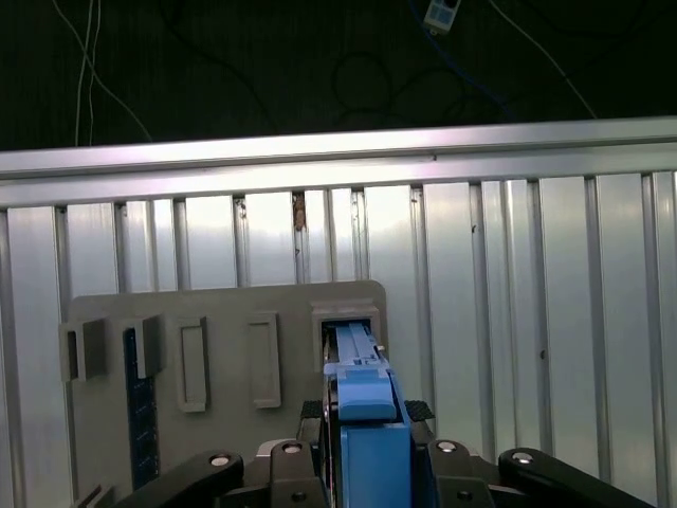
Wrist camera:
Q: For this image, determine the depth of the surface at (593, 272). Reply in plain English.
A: Approximately 285 millimetres.
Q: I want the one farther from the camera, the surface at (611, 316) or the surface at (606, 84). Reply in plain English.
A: The surface at (606, 84) is further.
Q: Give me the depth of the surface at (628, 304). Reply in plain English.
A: Approximately 285 millimetres.
